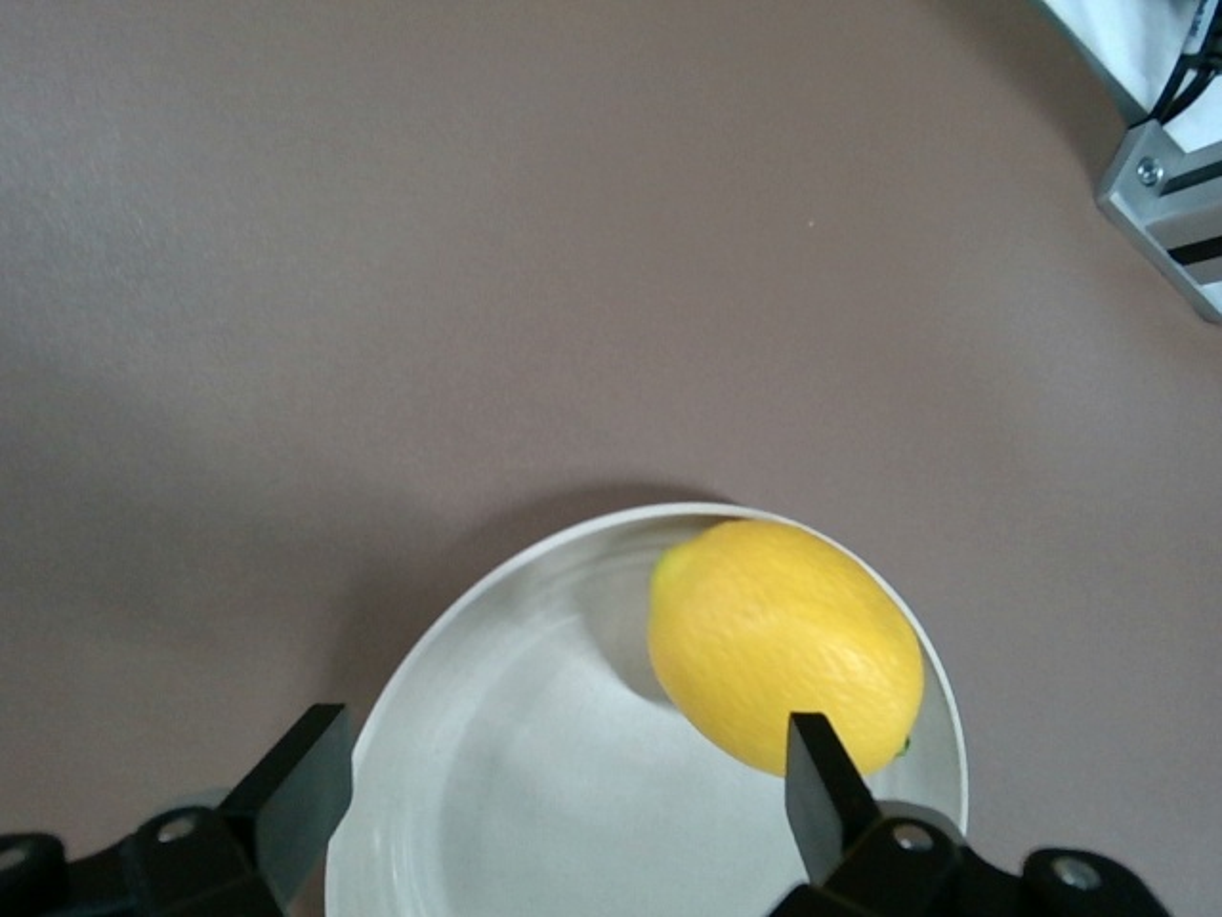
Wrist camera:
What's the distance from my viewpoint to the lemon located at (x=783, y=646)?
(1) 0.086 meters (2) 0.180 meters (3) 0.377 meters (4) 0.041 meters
2

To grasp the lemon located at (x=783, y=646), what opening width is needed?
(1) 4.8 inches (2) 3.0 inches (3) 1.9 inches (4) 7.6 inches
2

